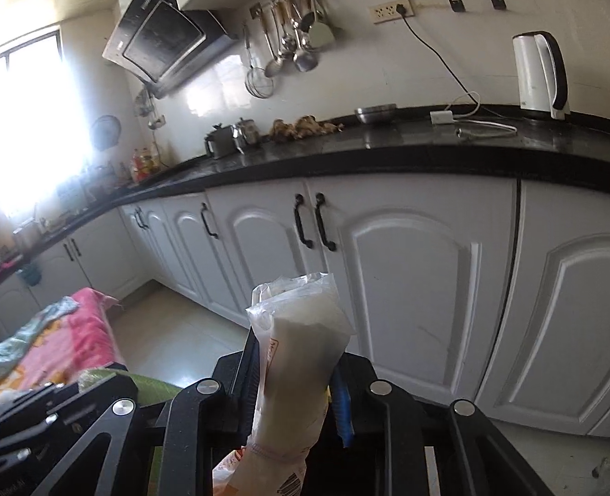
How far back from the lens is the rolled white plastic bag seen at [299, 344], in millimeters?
It's roughly 93 mm from the lens.

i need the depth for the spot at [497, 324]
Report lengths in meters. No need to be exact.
Approximately 0.42 m.

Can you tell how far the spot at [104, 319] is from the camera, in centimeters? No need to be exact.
55 cm.

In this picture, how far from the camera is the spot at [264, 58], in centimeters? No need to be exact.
It's about 106 cm away.

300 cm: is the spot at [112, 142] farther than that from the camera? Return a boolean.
false

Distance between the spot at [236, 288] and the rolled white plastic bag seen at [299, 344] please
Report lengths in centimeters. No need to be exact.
~94 cm

